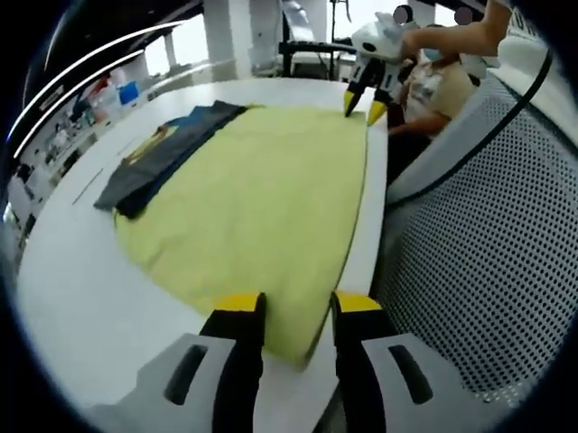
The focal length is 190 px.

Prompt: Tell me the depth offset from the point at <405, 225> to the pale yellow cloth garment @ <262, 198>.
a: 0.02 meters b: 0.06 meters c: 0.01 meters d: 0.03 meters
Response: d

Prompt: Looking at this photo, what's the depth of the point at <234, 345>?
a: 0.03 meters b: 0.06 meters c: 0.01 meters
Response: b

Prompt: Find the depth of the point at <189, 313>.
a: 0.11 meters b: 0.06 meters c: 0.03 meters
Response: a

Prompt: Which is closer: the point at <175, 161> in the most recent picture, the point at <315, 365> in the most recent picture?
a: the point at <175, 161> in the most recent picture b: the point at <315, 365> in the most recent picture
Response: b

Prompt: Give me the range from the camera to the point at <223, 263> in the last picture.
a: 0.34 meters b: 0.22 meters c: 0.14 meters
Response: c

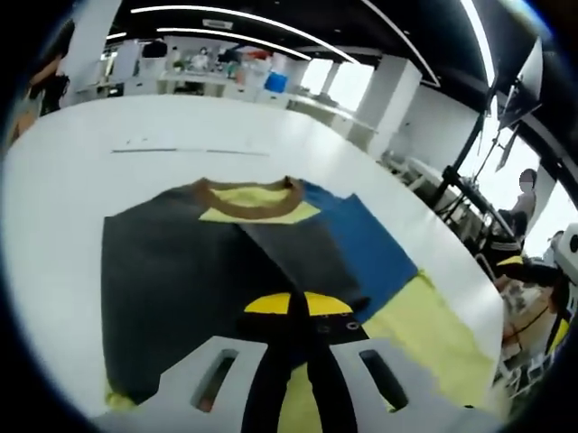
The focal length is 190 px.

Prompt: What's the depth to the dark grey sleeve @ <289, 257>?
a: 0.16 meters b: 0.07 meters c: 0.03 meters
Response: a

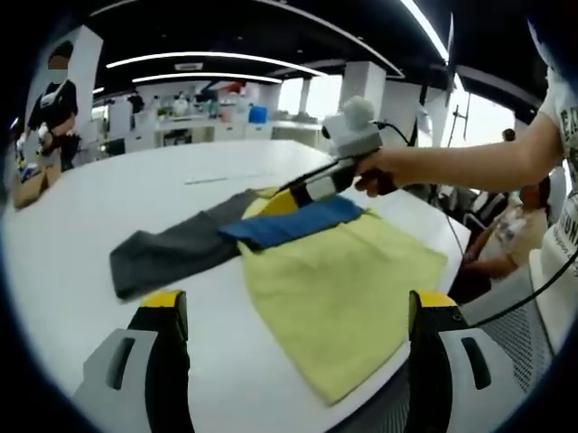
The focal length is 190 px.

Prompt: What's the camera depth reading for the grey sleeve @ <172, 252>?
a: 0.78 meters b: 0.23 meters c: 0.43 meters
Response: b

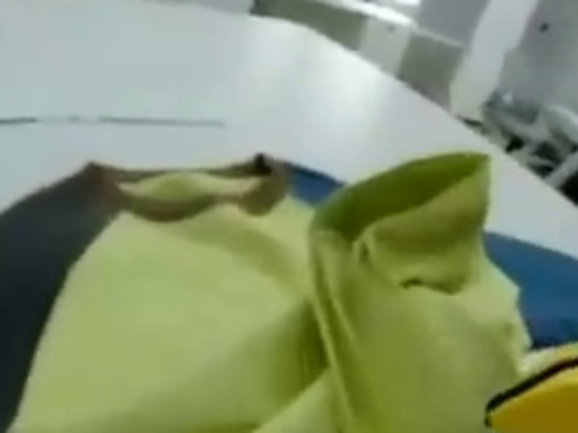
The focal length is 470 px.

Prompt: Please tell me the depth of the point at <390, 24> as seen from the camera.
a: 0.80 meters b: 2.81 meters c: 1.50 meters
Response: b

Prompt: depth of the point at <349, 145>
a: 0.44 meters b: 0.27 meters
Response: a

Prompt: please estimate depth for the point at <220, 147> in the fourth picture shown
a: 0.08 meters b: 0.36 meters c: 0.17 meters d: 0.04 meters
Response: b

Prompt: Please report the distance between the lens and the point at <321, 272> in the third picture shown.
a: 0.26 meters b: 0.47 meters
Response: a

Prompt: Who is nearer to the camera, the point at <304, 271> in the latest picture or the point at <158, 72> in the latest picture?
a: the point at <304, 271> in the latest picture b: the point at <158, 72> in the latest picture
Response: a

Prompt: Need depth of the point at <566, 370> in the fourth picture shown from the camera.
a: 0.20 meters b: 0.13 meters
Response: b

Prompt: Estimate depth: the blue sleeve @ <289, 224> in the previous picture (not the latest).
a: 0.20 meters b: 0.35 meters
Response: b

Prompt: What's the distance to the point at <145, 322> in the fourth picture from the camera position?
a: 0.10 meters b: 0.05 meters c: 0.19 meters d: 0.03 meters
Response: c

